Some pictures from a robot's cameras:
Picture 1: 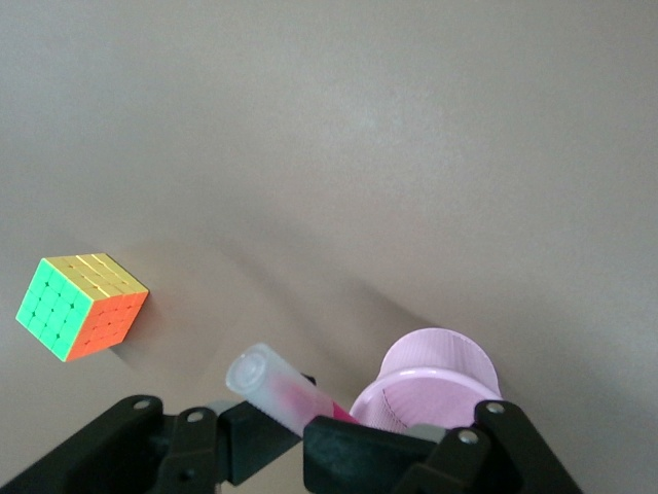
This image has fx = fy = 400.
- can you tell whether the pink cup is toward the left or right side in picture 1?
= right
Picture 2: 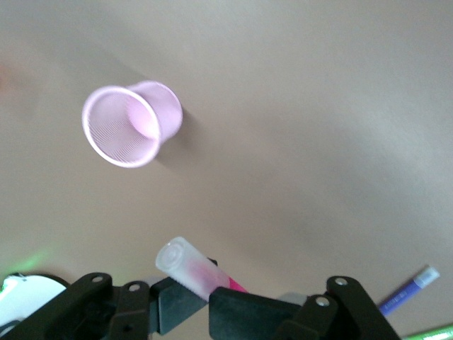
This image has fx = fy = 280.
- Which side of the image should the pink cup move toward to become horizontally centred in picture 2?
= right
